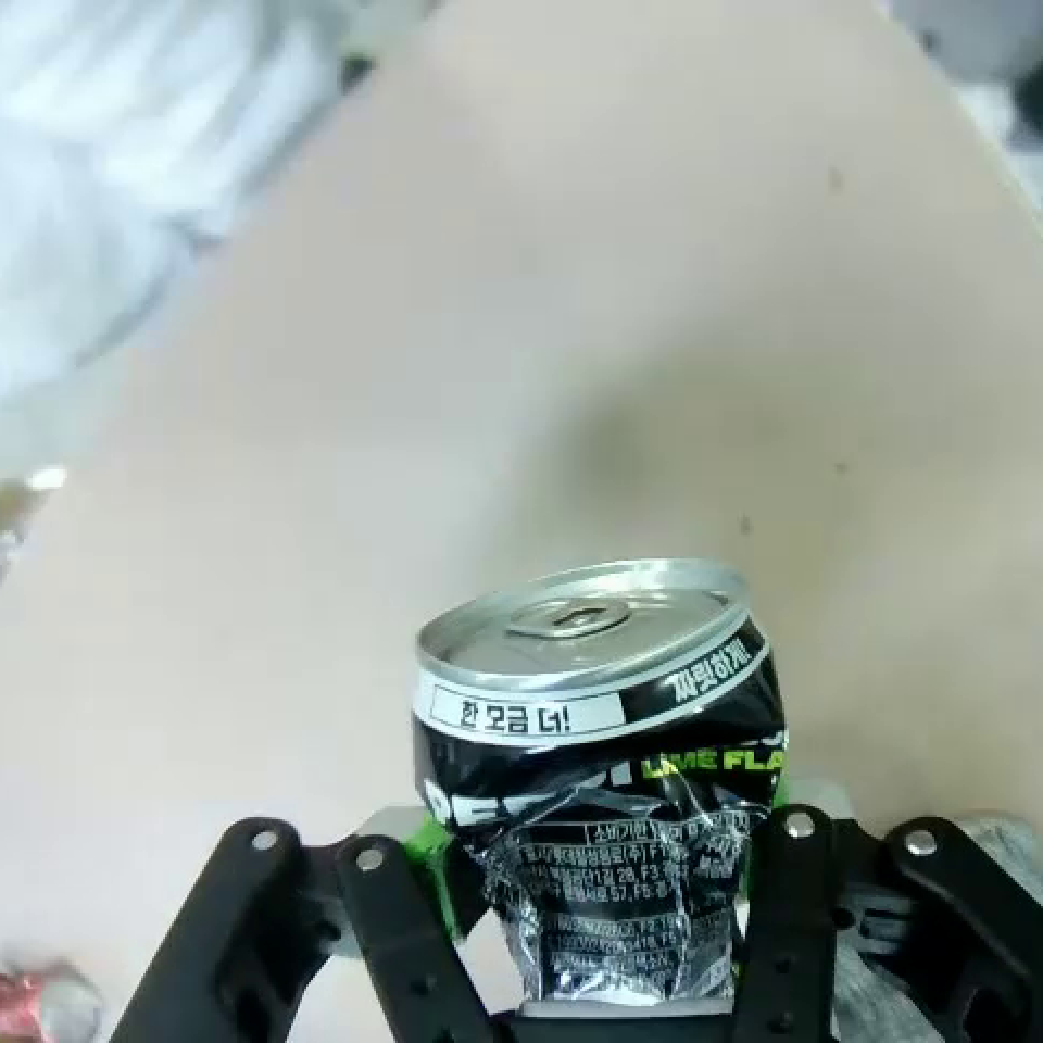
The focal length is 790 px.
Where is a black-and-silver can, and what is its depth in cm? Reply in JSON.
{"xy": [598, 711], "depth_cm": 10.8}
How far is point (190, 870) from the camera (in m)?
0.318
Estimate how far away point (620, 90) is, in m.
0.207
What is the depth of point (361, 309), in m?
0.235
